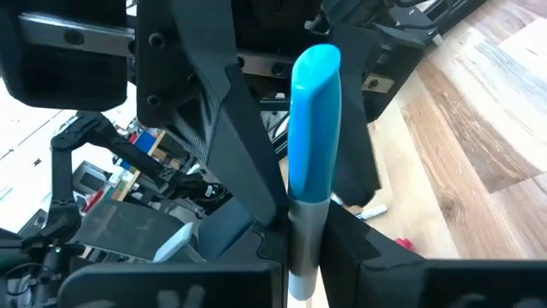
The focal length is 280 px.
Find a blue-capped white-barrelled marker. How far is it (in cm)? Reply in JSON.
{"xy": [316, 95], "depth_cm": 5.6}
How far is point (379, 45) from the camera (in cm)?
12.6
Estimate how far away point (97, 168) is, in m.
3.506
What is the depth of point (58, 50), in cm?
10.6
